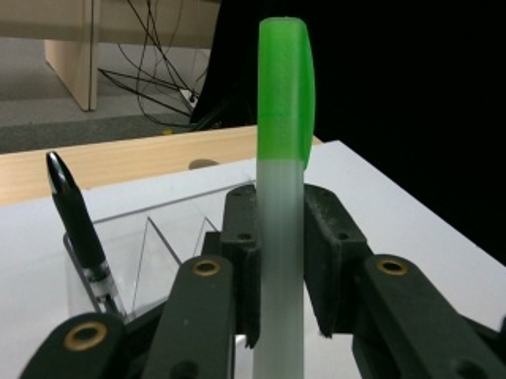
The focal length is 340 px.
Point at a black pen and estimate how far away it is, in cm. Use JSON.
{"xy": [67, 195], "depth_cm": 14.1}
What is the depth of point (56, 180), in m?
0.139
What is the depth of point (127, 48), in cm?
199.8
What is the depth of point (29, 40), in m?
2.023
